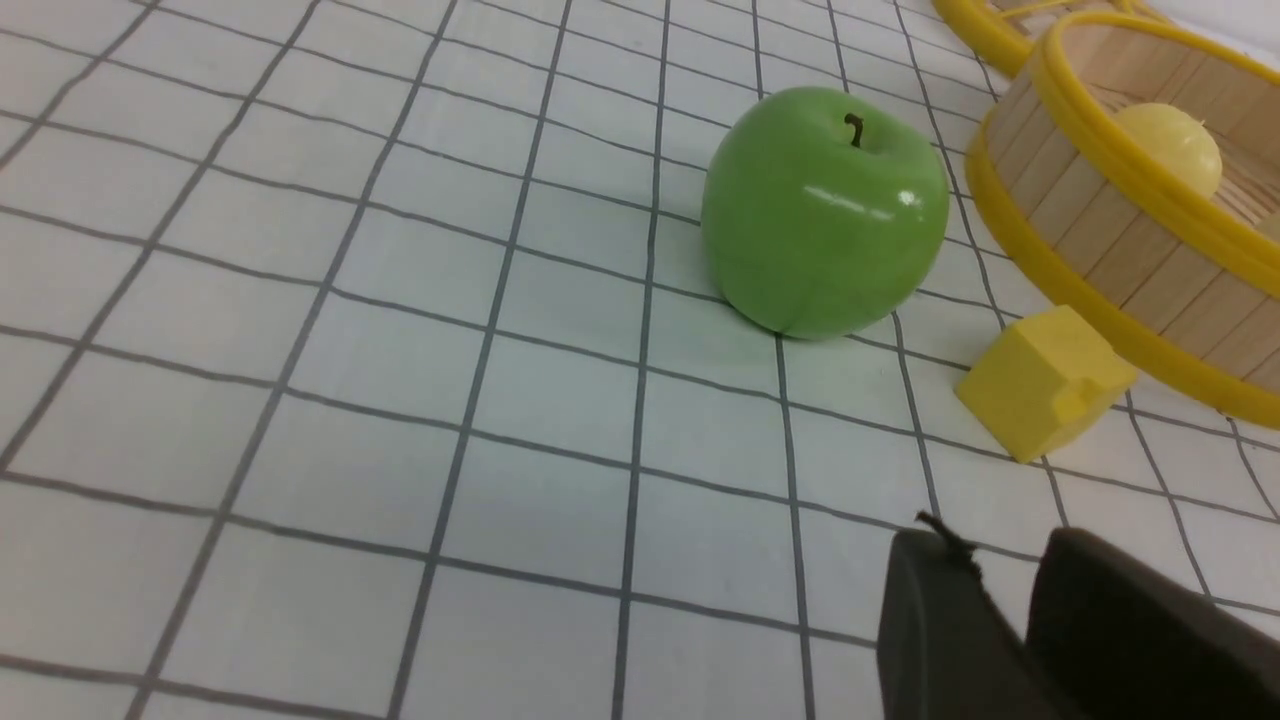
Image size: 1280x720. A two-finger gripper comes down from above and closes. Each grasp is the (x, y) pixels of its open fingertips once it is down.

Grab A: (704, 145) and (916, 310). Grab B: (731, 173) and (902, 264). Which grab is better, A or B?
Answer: A

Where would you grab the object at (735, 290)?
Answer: [[694, 154], [941, 284]]

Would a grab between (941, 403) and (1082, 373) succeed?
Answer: Yes

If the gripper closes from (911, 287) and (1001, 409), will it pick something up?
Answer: No

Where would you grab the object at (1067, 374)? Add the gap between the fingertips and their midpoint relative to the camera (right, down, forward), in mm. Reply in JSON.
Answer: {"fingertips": [[982, 338], [1080, 471]], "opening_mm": 59, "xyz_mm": [132, 10, 312]}

